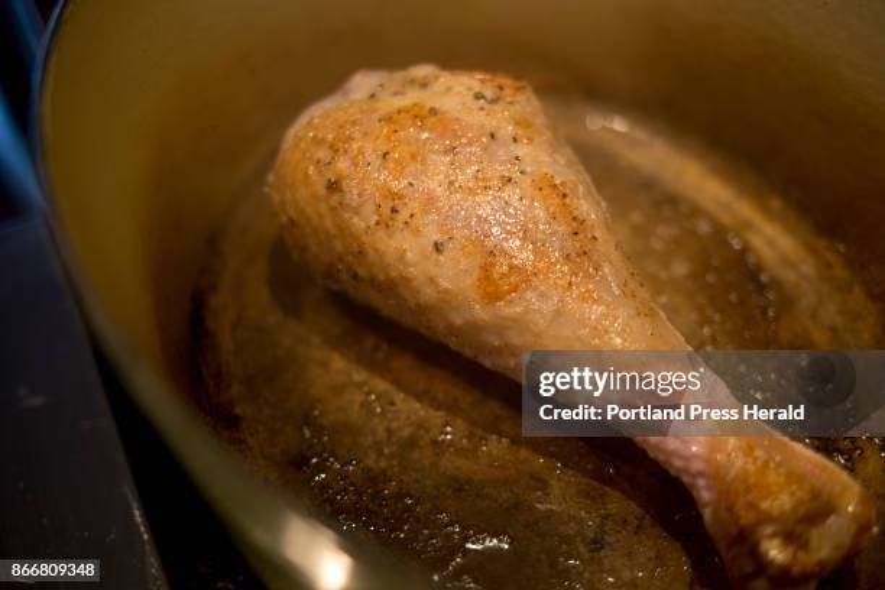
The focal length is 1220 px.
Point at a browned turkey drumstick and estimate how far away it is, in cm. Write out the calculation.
Position in the image: (525, 279)
Endpoints: (321, 101), (842, 557)
Size in the image = sqrt((842 - 321)^2 + (557 - 101)^2) = 692 px
Actual size: about 19.0 cm
Distance from the camera = focal length * actual size / size in the image = 1220 * 19.0 / 692 = 33.5 cm
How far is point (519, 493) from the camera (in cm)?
34.1
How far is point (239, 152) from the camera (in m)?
0.417
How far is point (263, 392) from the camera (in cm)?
36.4
